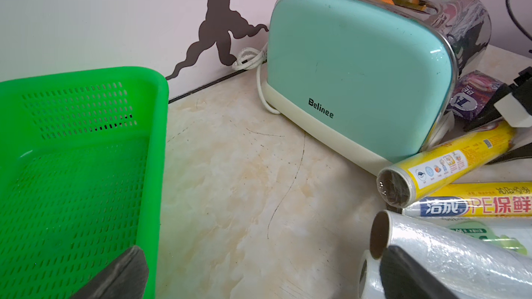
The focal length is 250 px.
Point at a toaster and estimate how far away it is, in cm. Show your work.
Location: (367, 61)
Edges: (272, 11), (449, 97)
Apparent size = √((449 − 272)² + (97 − 11)²) = 197 px
Real size ≈ 23.4 cm
Distance from the camera = focal length × real size ÷ apparent size = 250 × 23.4 ÷ 197 = 29.7 cm
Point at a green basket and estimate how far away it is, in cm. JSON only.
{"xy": [31, 165], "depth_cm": 34.6}
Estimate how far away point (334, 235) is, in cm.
28.5
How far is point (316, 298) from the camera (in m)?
0.240
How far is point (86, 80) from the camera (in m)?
0.342
